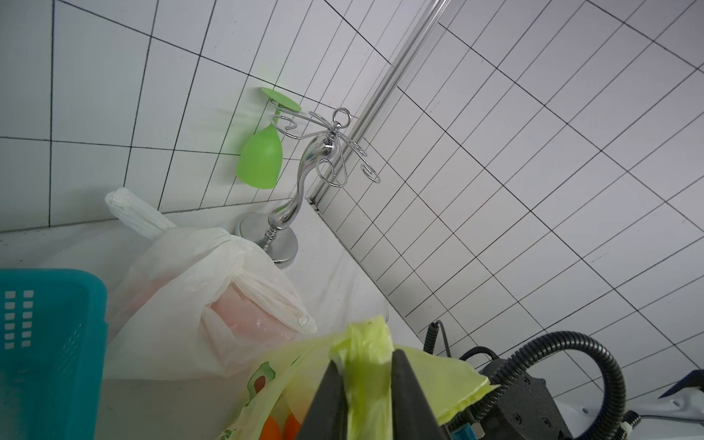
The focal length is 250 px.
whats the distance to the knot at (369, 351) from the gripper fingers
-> 0.6 inches
